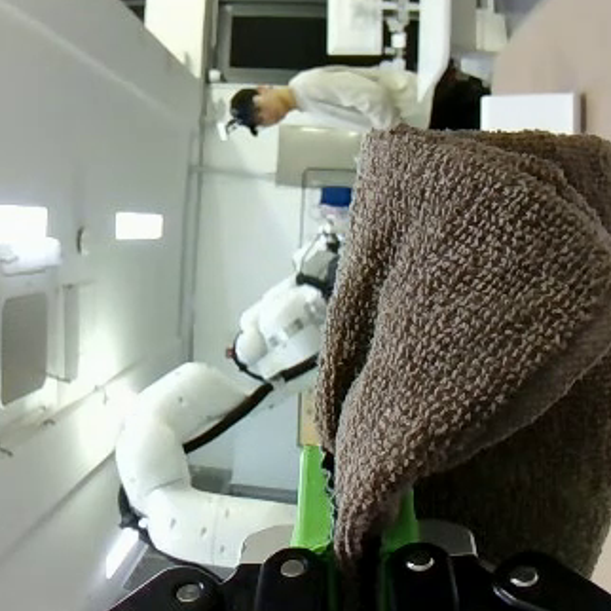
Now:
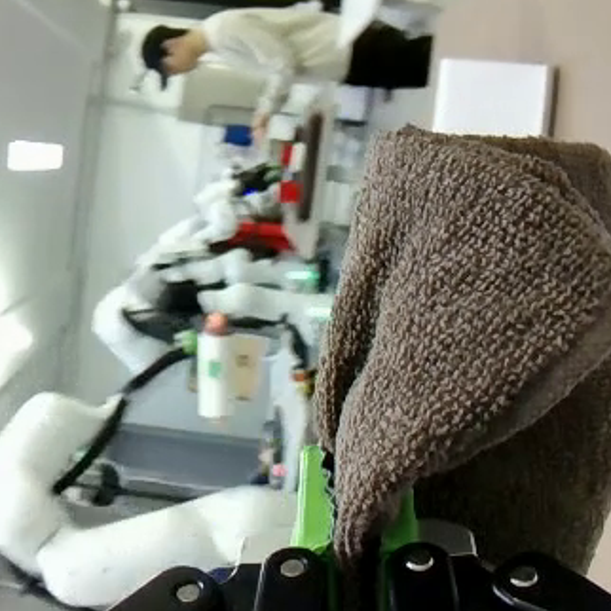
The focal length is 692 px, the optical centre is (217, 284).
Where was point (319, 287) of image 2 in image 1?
hidden
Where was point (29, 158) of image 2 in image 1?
[135, 228]
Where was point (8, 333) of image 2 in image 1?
[120, 396]
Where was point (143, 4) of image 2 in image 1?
[233, 74]
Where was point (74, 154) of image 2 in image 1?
[178, 223]
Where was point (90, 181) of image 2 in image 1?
[193, 248]
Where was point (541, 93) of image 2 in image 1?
[570, 121]
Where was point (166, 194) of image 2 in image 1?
[268, 257]
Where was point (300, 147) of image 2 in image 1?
hidden
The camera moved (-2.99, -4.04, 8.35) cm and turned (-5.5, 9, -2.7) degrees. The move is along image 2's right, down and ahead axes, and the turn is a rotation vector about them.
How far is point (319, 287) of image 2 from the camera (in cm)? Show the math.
In image 1: hidden, so can't triangulate
Depth by eye ≈ 265.6 cm
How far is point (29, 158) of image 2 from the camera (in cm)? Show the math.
In image 1: (135, 228)
Lens distortion: too large to triangulate
Depth by eye ≈ 432.3 cm
